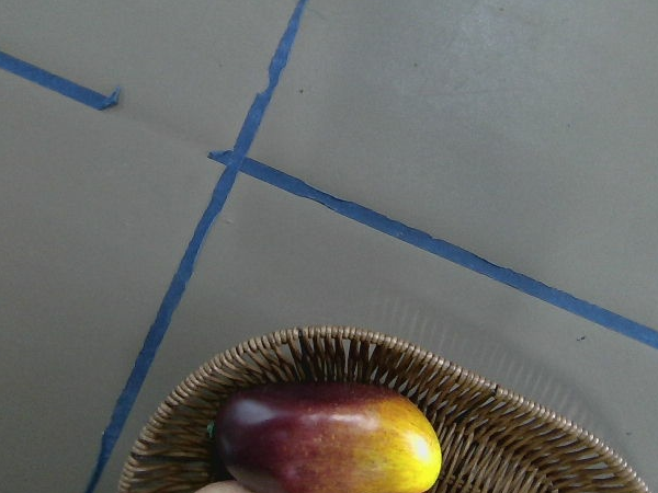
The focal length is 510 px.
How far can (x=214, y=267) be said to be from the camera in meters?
0.322

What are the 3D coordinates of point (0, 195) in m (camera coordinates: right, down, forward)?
(-0.212, -0.033, 0.327)

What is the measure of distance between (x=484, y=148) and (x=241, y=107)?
0.512 ft

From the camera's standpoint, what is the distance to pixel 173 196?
32.4 cm

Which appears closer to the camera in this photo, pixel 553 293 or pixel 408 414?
pixel 408 414

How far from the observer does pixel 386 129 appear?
321mm

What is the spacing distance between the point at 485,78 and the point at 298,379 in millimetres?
219

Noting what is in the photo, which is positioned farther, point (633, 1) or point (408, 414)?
point (633, 1)

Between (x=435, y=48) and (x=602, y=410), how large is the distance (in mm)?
249

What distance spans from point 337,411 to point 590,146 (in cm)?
22.5

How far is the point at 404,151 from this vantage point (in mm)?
320

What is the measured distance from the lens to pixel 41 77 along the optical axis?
32.9 cm

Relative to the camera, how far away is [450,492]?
30.4cm

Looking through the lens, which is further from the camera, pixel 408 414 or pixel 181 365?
pixel 181 365

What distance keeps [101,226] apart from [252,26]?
161 millimetres

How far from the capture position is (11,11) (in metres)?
0.331

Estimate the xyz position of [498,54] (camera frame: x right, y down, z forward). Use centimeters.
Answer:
(10.7, -12.2, 32.0)

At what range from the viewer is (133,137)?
32.6cm

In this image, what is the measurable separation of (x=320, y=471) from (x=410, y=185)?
0.174 m

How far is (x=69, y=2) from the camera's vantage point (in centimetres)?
33.0

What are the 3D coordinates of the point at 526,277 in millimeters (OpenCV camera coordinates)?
(123, 19, 315)
